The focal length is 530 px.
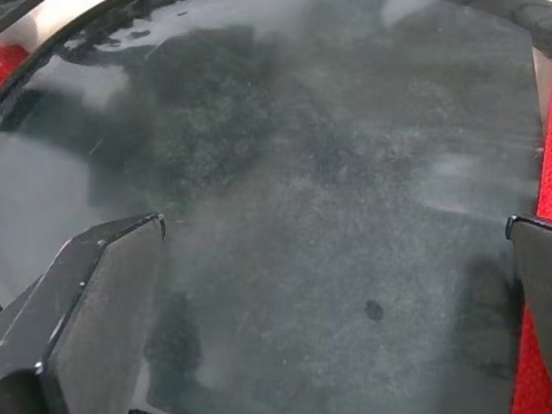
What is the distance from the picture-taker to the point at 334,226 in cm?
12.5

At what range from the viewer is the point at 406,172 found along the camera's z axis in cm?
13.3

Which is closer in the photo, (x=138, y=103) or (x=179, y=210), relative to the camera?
(x=179, y=210)

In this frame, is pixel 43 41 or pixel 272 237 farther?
pixel 43 41

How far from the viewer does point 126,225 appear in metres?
0.093

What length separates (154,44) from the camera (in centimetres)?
18.5

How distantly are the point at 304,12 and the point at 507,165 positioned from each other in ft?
0.300

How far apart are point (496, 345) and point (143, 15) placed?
0.546 ft

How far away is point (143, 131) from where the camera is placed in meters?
0.158

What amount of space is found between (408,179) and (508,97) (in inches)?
1.58

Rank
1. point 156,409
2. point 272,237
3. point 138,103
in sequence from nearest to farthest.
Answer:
point 156,409 < point 272,237 < point 138,103

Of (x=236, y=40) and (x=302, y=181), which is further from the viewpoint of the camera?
(x=236, y=40)

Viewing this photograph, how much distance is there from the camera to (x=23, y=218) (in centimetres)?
14.0

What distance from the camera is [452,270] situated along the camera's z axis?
11.3 cm

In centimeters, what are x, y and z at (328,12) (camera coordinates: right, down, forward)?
(1.8, -6.8, 17.8)

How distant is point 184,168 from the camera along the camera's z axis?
14.6cm

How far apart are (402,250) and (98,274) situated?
0.228 feet

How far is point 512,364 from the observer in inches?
3.92

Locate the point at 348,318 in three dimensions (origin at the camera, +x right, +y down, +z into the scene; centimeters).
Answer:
(1.5, 2.3, 11.0)

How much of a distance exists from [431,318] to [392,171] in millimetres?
42

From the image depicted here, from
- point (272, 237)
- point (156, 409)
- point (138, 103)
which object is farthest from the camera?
point (138, 103)

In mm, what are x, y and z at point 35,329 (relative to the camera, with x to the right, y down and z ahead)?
(-29, 15, 64)

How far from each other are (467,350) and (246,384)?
44 mm
